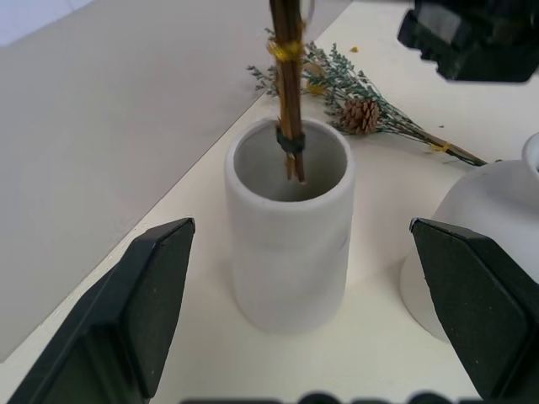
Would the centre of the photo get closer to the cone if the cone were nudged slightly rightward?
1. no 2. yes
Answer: 1.
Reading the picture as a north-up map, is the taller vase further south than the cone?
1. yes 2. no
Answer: 1.
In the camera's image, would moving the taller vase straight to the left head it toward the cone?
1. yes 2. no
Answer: 1.
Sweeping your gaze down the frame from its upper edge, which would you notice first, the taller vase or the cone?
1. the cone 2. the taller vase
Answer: 1.
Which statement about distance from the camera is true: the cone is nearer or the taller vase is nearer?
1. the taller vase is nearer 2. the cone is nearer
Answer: 1.
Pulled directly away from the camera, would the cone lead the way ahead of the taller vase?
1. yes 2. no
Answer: 1.
